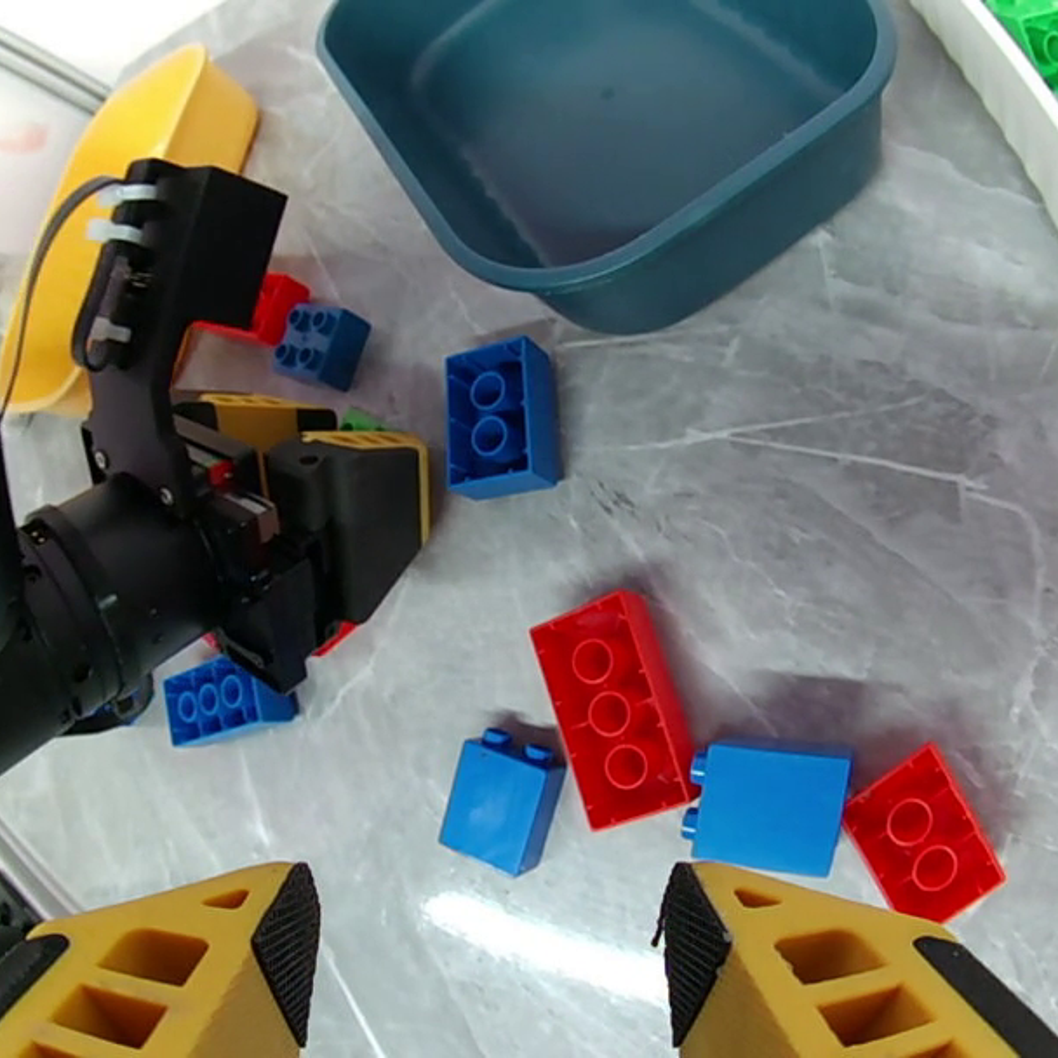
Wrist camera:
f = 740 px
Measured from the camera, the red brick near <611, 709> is 20.8 cm away.
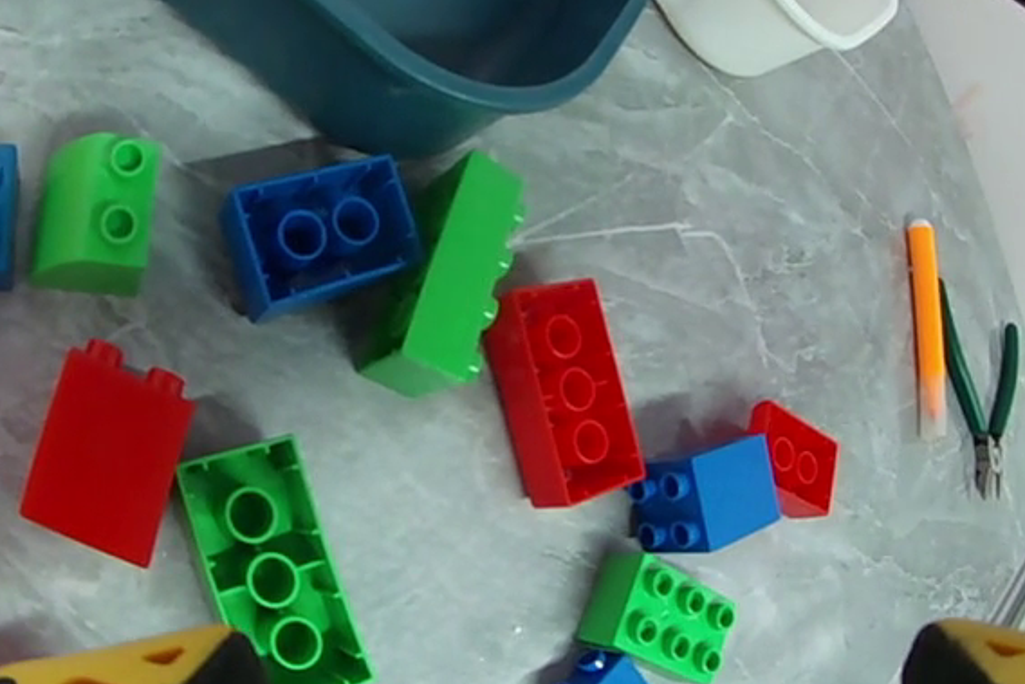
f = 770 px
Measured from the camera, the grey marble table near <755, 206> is 33.7 cm away.
